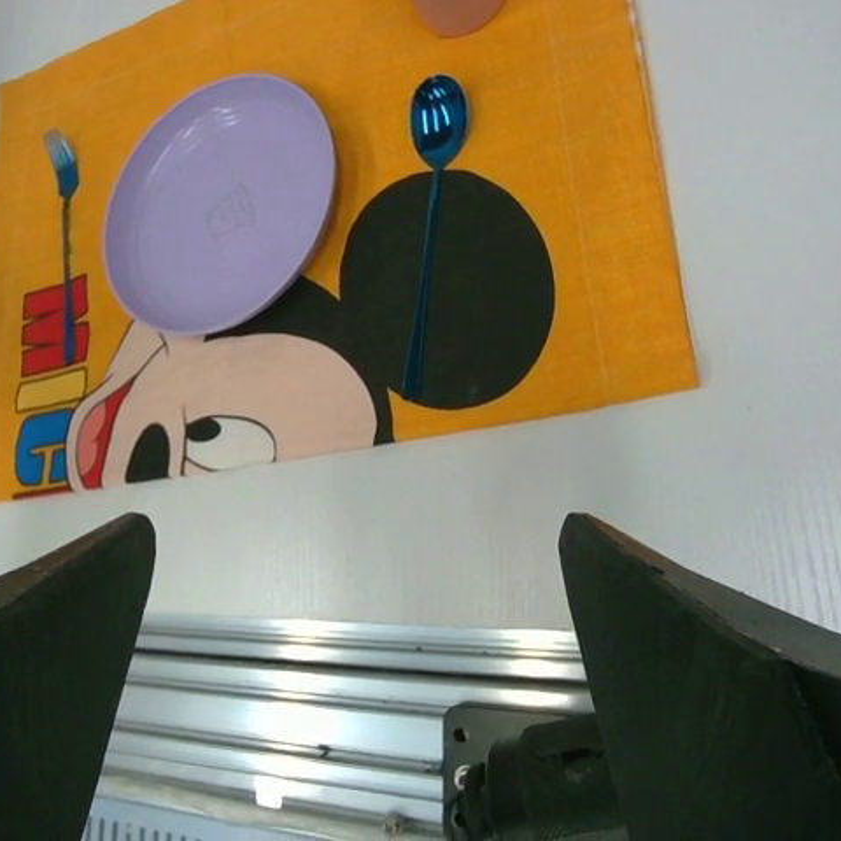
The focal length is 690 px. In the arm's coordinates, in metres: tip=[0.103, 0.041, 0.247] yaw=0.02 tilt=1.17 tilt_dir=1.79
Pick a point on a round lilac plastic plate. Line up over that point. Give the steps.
Round lilac plastic plate: at (221, 202)
Where the gripper would land: (550, 572)
Error right in the image ≈ -0.224 m
Error up in the image ≈ 0.273 m
Image right, in the arm's axes = (cos(yaw), sin(yaw)) = (cos(0.02), sin(0.02)) = (1.000, 0.020)
Image up, in the arm's axes = (-sin(yaw), cos(yaw)) = (-0.020, 1.000)
Move = error right × image right + error up × image up = -0.224 × (1.000, 0.020) + 0.273 × (-0.020, 1.000) = (-0.229, 0.269) m
Goal = tip + move = (0.103, 0.041) + (-0.229, 0.269) = (-0.126, 0.310) m
Distance to move = √((-0.229)² + 0.269²) = 0.353 m
Lined up to begin with (within 0.02 m)? 0.353 ≥ 0.02, so no
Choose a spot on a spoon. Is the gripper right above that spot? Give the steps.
Spoon: at (438, 109)
Where the gripper would land: (550, 572)
Error right in the image ≈ -0.047 m
Error up in the image ≈ 0.283 m
Image right, in the arm's axes = (cos(yaw), sin(yaw)) = (cos(0.02), sin(0.02)) = (1.000, 0.020)
Image up, in the arm's axes = (-sin(yaw), cos(yaw)) = (-0.020, 1.000)
Move = error right × image right + error up × image up = -0.047 × (1.000, 0.020) + 0.283 × (-0.020, 1.000) = (-0.053, 0.282) m
Goal = tip + move = (0.103, 0.041) + (-0.053, 0.282) = (0.050, 0.323) m
Distance to move = √((-0.053)² + 0.282²) = 0.287 m
Lined up (within 0.02 m)? 0.287 ≥ 0.02, so no
